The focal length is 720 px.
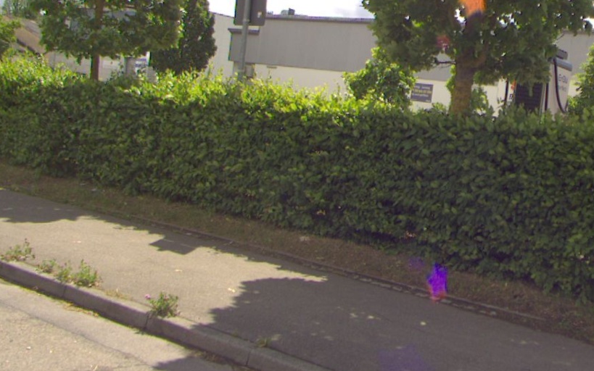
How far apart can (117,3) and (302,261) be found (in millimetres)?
5480

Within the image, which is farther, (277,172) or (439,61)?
(277,172)

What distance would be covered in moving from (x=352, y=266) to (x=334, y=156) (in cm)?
123

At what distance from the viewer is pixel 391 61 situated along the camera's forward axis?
7935 mm

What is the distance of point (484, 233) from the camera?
6799 mm

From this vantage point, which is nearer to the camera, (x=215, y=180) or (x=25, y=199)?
(x=215, y=180)

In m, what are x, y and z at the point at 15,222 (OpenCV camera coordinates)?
(-3.05, 0.38, 8.66)

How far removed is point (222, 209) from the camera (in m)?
9.29

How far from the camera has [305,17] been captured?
179ft

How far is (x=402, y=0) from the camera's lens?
6.41 metres

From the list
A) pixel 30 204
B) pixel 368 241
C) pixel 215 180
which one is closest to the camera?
pixel 368 241

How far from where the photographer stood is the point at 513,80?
7.73m

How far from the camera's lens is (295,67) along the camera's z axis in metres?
55.5

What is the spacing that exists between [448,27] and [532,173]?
2244mm

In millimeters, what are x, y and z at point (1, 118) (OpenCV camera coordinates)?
(-4704, -1072, 12675)

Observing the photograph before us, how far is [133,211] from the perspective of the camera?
31.8 ft

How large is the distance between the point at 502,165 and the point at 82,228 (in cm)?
478

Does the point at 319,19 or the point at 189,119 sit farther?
the point at 319,19

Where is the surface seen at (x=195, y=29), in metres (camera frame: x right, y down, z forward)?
(-7.46, -11.42, 56.14)

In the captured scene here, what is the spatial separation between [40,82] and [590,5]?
28.3ft

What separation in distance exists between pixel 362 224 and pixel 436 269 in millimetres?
1043

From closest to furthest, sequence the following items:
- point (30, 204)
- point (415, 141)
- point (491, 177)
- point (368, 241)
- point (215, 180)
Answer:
point (491, 177) < point (415, 141) < point (368, 241) < point (215, 180) < point (30, 204)

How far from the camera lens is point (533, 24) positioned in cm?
671
